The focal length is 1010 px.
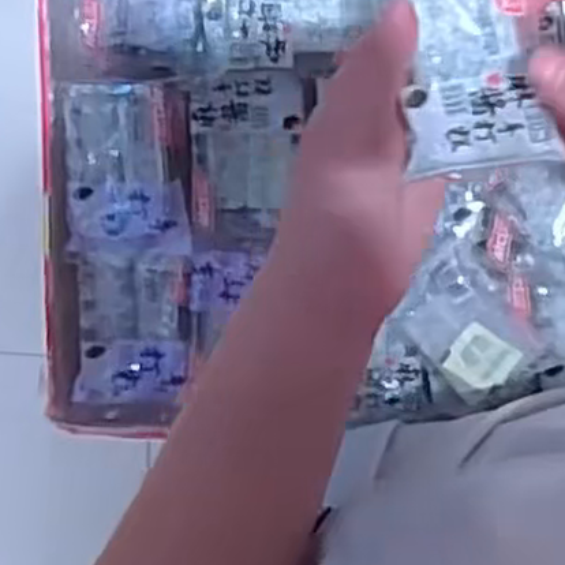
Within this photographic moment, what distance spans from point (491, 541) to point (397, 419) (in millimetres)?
212

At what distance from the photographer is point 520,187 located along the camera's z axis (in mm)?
512

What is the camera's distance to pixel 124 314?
1.938ft

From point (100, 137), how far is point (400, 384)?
0.22 m

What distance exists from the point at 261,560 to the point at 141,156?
0.23 meters

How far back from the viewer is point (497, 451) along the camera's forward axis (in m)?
0.46

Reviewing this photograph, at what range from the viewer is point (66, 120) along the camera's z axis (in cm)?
55.6

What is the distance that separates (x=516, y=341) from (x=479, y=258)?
0.05 m

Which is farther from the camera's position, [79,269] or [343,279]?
[79,269]

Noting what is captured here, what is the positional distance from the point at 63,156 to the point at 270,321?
202mm

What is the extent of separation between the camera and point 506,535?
0.36 metres

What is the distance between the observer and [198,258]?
22.59 inches

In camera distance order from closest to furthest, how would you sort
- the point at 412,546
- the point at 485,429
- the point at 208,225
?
the point at 412,546, the point at 485,429, the point at 208,225

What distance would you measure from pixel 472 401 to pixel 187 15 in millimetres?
258

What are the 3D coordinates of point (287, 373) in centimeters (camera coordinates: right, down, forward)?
(0.2, 3.6, 41.5)

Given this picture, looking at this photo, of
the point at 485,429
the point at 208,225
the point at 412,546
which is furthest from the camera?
the point at 208,225

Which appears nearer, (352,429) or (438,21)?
(438,21)

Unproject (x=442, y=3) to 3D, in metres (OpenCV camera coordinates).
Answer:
(0.065, -0.114, 0.403)

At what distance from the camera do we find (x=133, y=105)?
0.54m

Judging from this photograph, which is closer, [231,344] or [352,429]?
[231,344]

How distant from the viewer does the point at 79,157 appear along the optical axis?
1.821ft

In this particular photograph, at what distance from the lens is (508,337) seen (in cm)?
54.6

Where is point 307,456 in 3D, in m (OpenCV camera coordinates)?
(0.011, 0.070, 0.419)
